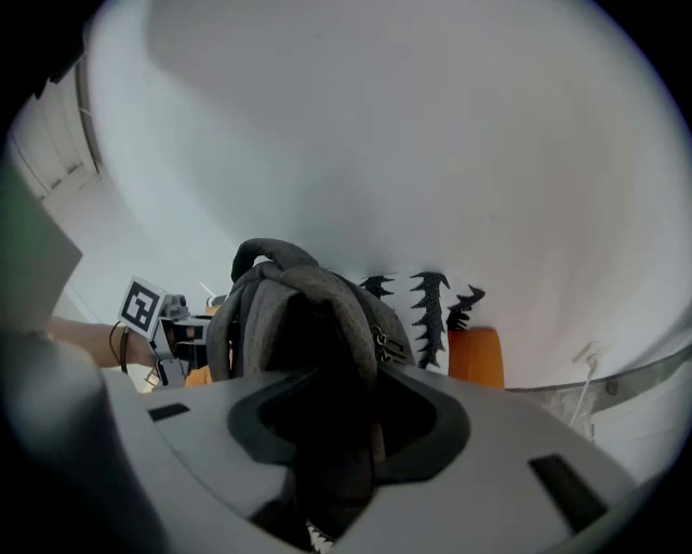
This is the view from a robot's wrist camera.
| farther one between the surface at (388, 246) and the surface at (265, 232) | surface at (265, 232) |
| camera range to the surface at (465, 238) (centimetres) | 12.6 |
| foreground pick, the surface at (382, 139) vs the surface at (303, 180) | surface at (382, 139) |
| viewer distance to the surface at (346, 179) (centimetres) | 13.0 |
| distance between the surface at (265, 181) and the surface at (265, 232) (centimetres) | 8.1 |
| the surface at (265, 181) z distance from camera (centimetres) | 15.8 |
